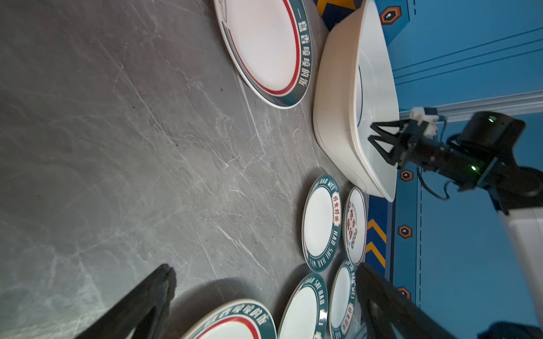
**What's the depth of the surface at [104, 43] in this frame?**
14.4 centimetres

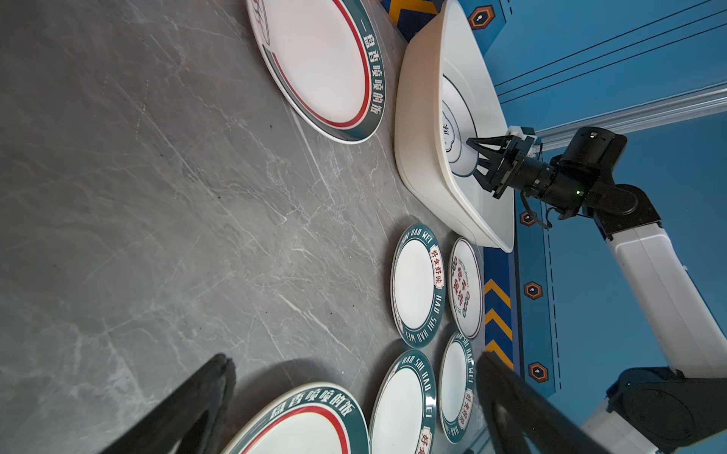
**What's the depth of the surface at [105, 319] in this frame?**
15.0 centimetres

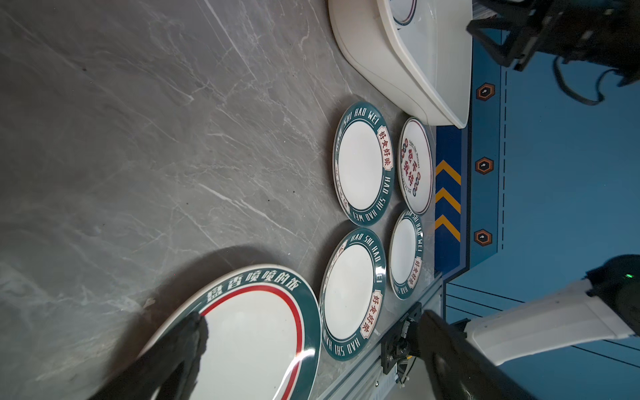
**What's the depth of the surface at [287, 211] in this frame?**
26.1 centimetres

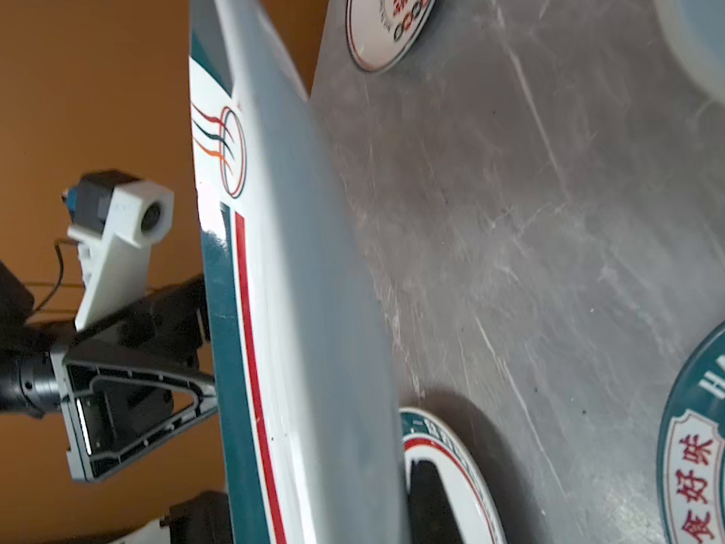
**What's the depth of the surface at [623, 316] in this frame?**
28.5 centimetres

